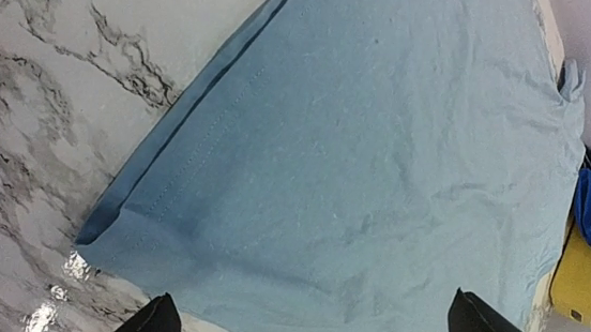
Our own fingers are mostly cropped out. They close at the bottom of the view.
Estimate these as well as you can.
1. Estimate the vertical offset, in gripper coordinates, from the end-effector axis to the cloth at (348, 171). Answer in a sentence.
You'd move 32 mm down.
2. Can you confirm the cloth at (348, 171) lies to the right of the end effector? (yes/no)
yes
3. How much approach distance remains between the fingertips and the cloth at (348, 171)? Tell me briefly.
Estimated 135 mm.
